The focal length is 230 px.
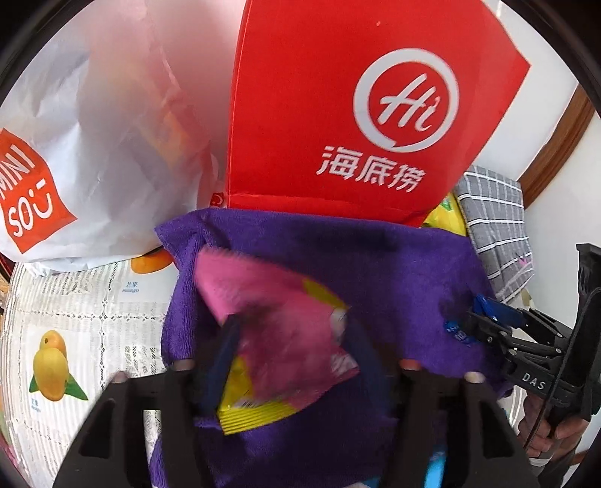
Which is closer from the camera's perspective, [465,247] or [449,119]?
[449,119]

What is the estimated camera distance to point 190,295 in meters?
0.14

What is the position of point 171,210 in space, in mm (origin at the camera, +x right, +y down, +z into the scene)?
(-95, -38, 154)

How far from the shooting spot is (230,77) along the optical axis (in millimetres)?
161

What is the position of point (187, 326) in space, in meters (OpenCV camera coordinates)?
(-0.066, 0.040, 0.125)

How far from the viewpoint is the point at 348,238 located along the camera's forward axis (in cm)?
21.1

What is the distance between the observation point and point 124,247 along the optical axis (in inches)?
5.69

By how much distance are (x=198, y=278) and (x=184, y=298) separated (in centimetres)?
2.6

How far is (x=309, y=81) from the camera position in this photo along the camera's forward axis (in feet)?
0.33

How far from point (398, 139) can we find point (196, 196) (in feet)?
0.55

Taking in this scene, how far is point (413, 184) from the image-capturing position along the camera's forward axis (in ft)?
0.59

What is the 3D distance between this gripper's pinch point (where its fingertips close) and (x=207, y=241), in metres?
0.09

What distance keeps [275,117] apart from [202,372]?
13.7 centimetres

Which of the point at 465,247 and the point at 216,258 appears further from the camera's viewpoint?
the point at 465,247

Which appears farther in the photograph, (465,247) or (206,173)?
(465,247)

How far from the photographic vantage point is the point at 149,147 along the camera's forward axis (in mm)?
107

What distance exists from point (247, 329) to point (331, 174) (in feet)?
0.41

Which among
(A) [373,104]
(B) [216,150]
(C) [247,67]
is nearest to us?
(C) [247,67]

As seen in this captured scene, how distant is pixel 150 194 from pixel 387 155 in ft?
0.57

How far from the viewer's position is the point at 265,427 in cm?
12.7

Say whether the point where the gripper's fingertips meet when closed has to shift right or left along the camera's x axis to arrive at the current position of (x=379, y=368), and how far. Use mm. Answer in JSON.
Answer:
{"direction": "right", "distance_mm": 29}

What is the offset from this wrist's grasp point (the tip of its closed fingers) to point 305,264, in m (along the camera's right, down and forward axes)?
(0.008, -0.032, 0.071)

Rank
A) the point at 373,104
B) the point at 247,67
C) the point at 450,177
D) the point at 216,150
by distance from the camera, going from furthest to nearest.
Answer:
the point at 216,150
the point at 450,177
the point at 373,104
the point at 247,67

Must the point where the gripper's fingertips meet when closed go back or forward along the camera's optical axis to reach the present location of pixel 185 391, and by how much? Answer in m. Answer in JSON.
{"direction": "back", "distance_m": 0.072}

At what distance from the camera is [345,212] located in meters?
0.20

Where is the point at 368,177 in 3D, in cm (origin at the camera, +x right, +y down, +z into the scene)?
(5.9, -6.8, 17.2)

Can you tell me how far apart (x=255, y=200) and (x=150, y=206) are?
8.2 centimetres
